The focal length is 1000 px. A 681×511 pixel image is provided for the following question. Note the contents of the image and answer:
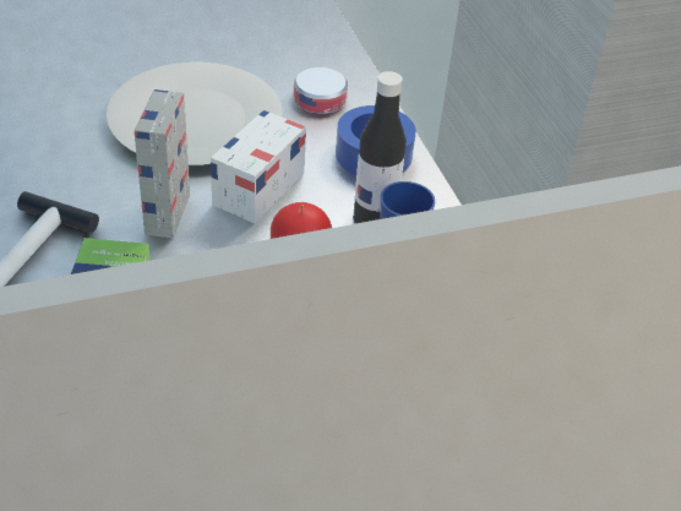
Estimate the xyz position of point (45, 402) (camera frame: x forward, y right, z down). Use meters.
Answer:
(0.558, -0.165, 0.082)

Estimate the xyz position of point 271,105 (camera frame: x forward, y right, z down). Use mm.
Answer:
(1549, -107, -231)

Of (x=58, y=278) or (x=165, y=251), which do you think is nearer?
(x=58, y=278)

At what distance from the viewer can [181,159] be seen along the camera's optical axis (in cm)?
132.7

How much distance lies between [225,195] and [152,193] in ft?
0.38

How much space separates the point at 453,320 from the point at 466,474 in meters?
0.19

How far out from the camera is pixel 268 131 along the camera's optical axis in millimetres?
1386

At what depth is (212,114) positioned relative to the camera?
1.54m

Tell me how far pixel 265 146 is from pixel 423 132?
61.57 inches

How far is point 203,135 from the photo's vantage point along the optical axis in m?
1.50

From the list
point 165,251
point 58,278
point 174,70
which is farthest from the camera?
point 174,70

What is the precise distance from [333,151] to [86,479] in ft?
3.09

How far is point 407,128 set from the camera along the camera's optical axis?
1.47m

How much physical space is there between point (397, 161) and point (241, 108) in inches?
14.25

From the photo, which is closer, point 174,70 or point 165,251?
point 165,251

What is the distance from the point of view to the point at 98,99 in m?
1.56

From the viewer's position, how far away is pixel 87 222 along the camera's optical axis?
1.32 metres

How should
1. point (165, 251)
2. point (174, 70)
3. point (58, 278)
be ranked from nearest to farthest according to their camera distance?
point (58, 278), point (165, 251), point (174, 70)

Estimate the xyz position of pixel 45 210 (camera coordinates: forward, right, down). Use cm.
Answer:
(133.7, -39.4, -6.1)

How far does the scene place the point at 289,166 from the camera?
4.597 feet

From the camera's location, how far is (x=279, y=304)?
22.22 inches

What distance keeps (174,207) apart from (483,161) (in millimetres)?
1285
